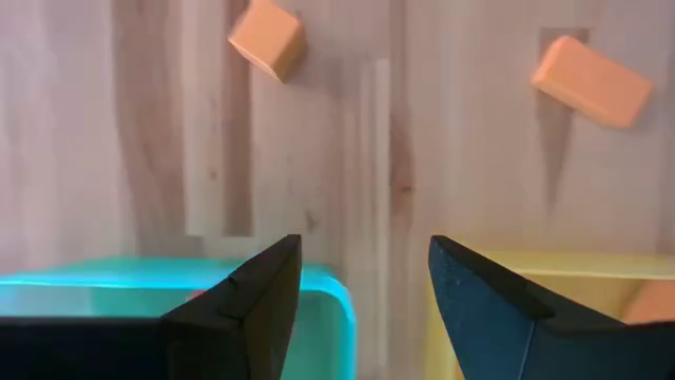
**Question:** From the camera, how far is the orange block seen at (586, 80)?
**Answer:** 20.4 cm.

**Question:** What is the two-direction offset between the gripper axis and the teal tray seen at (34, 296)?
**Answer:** 21.5 cm to the left and 8.7 cm down.

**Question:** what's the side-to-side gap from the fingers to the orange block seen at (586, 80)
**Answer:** 13.8 cm to the right.

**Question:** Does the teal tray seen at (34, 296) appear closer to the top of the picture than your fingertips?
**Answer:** No.

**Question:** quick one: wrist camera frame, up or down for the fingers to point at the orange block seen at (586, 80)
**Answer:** Up.

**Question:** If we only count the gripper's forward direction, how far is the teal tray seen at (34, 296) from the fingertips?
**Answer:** 9.2 cm.

